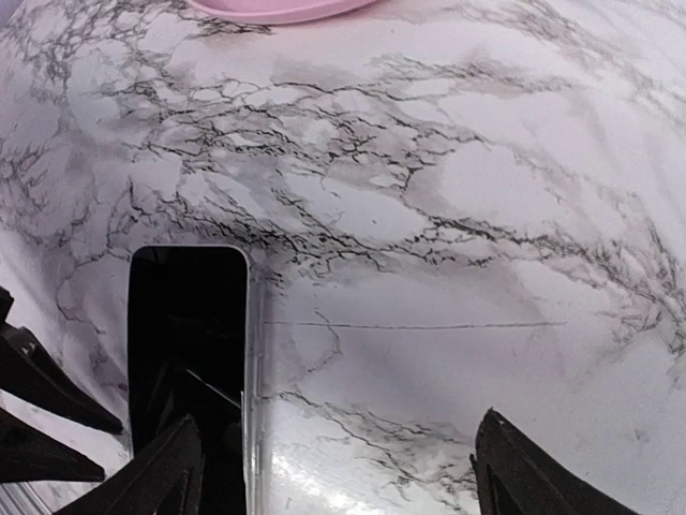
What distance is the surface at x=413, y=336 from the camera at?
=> roughly 16.2 cm
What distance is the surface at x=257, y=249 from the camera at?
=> roughly 18.3 cm
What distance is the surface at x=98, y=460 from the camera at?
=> roughly 17.5 cm
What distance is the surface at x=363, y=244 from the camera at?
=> roughly 17.4 cm
